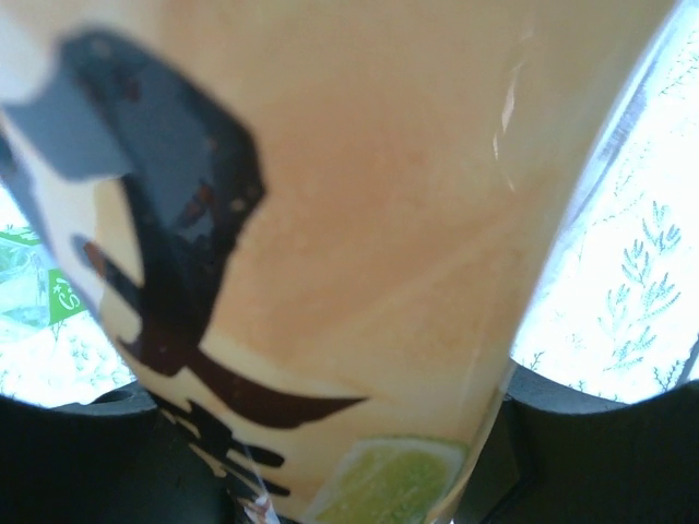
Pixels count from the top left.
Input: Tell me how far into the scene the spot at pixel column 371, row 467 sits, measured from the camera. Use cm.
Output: Approx. 6.9 cm.
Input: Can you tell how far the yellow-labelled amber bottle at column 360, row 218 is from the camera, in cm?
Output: Approx. 5.0 cm.
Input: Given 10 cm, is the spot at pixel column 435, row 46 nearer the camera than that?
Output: Yep.
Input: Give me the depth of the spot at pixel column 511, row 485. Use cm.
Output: Approx. 6.8 cm.
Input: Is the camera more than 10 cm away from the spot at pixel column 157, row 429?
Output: Nope.
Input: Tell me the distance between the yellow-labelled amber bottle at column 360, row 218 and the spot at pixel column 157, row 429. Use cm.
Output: Approx. 4.5 cm.
